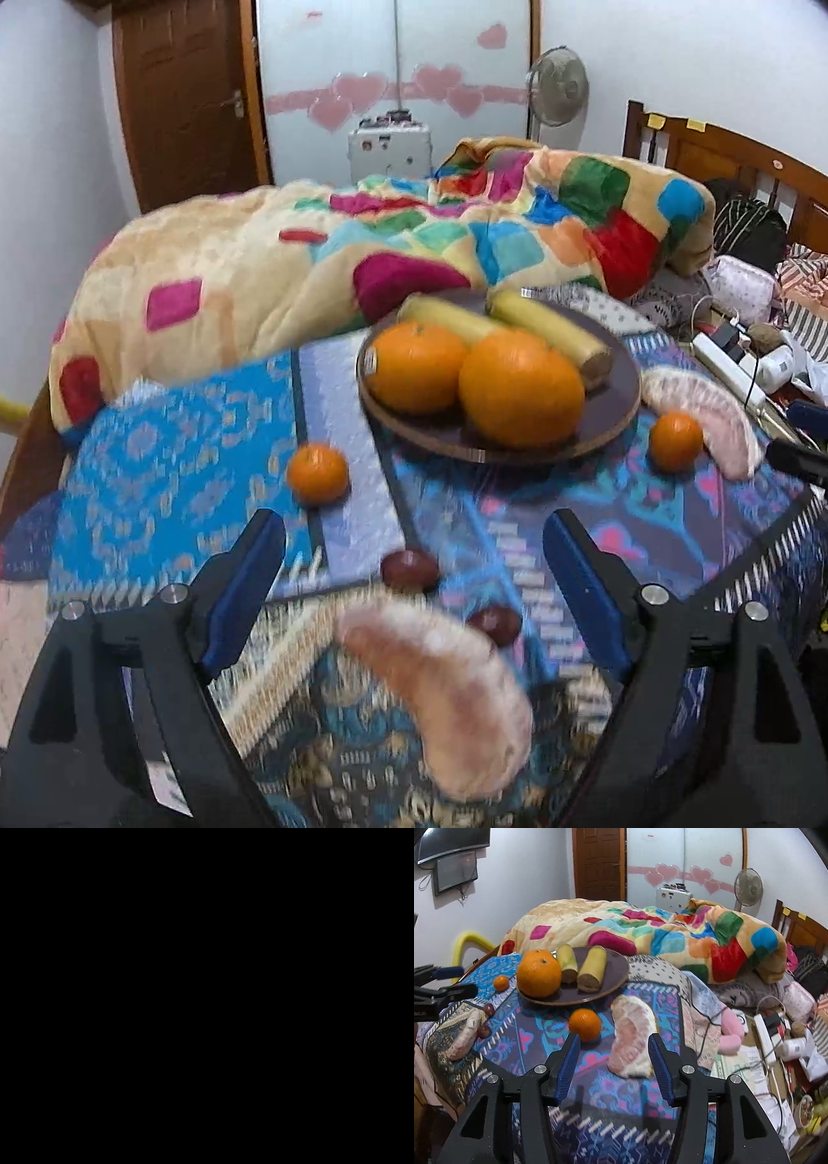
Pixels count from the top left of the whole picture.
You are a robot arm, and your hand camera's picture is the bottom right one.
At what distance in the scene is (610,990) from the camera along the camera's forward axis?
0.220 meters

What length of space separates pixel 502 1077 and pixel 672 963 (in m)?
0.498

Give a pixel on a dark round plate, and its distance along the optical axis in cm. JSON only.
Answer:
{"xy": [615, 977], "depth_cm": 25.8}

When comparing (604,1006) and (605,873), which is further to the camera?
(605,873)

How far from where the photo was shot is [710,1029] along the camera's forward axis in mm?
383

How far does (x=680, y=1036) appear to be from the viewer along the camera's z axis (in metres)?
0.189

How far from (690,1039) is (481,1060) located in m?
0.265

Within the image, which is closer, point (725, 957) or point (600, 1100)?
point (600, 1100)

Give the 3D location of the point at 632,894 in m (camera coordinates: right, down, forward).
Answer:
(0.154, -1.247, 1.791)

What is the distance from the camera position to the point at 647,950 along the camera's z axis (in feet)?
1.697

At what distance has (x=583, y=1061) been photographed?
0.163m

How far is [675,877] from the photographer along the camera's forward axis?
60.02 inches

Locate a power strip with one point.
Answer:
[765, 1034]

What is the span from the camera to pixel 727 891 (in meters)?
1.422

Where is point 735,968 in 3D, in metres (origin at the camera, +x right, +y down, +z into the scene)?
(0.366, -0.088, 0.436)

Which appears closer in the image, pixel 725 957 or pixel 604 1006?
pixel 604 1006

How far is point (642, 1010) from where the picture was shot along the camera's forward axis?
19.2 cm

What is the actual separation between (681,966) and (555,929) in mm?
486

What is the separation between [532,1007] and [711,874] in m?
2.210
